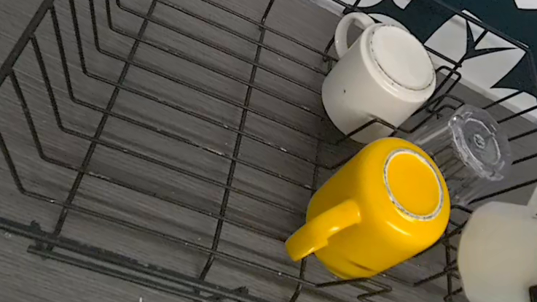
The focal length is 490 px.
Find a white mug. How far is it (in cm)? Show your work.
Location: (382, 79)
Opposite edges: (355, 140), (396, 26)
Size in the image = √((396 - 355)² + (140 - 26)²) = 121 px
Real size ≈ 10.8 cm
Depth = focal length × real size / size in the image = 490 × 10.8 / 121 = 43.7 cm
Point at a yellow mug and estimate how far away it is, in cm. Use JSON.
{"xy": [377, 213], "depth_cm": 32.7}
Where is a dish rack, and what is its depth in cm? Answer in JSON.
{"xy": [149, 146], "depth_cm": 40.5}
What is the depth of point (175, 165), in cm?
40.8
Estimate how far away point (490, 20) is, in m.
0.639
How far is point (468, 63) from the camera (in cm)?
68.8
